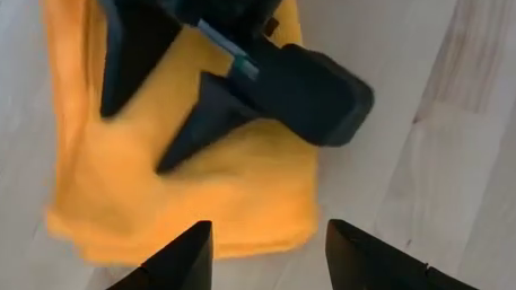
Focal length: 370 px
Q: lateral offset of the orange cloth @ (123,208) from the end effector's fingertips. I need it in m.
It's 0.075 m to the left.
Along the approach axis only, how far from the fingertips to the orange cloth, in m?
Close to 0.103 m.
